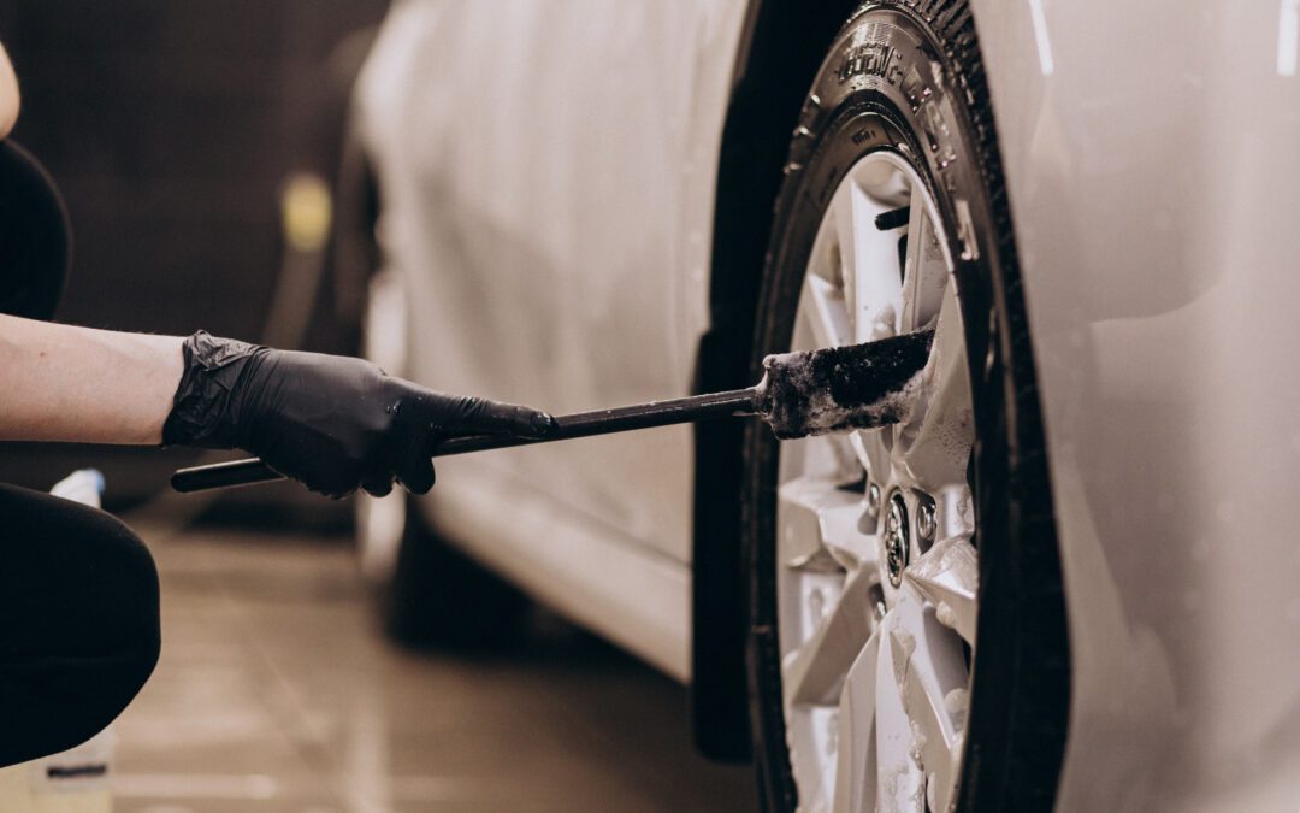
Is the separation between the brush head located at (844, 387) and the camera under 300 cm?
yes
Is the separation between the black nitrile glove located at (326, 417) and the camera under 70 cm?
no
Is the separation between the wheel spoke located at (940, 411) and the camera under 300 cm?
yes
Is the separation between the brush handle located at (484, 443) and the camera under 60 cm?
no
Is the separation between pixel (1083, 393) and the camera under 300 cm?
yes
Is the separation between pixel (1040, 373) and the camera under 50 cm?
no
